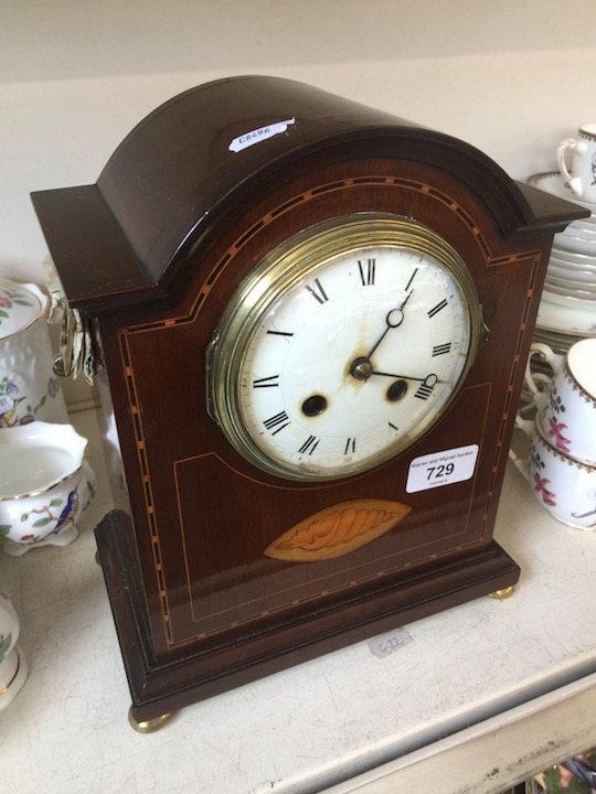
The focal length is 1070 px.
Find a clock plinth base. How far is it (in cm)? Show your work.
Position in the image: (281, 636)
Endpoints: (123, 646), (517, 580)
Span in the image = sqrt((517 - 123)**2 + (646 - 580)**2) = 399 px
Physical span ~ 21.3 cm
Depth = focal length * physical span / span in the image = 1070 * 21.3 / 399 = 57.1 cm
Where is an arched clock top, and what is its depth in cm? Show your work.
Position in the image: (232, 169)
Endpoints: (38, 213), (576, 208)
Span in the image = sqrt((576 - 38)**2 + (213 - 208)**2) = 538 px
Physical span ~ 23.9 cm
Depth = focal length * physical span / span in the image = 1070 * 23.9 / 538 = 47.5 cm
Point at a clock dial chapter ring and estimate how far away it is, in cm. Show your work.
Position in the image: (342, 347)
Endpoints: (234, 447), (450, 248)
Span in the image = sqrt((450 - 234)**2 + (447 - 248)**2) = 294 px
Physical span ~ 13.1 cm
Depth = focal length * physical span / span in the image = 1070 * 13.1 / 294 = 47.7 cm
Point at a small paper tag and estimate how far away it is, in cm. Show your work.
Position in the image: (442, 469)
Endpoints: (406, 482), (477, 455)
Span in the image = sqrt((477 - 406)**2 + (482 - 455)**2) = 76 px
Physical span ~ 4.0 cm
Depth = focal length * physical span / span in the image = 1070 * 4.0 / 76 = 56.3 cm
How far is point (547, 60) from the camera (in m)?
0.743
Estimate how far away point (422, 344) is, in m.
0.495
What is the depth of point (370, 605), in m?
0.578
